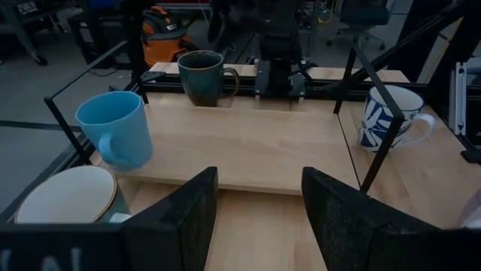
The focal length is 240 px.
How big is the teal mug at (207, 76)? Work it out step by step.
Actual size ≈ 12.4 cm
Edge pixels: (193, 51), (220, 98)
Size in the image = √((220 - 193)² + (98 - 51)²) = 54 px
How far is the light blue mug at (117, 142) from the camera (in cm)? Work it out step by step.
Actual size ≈ 11.9 cm
Edge pixels: (105, 93), (124, 170)
Size in the image = √((124 - 105)² + (170 - 93)²) = 79 px
Depth = focal length · actual size / size in the image = 240 · 11.9 / 79 = 36.2 cm
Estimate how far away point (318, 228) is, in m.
0.090
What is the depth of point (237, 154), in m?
0.403
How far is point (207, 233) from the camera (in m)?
0.085
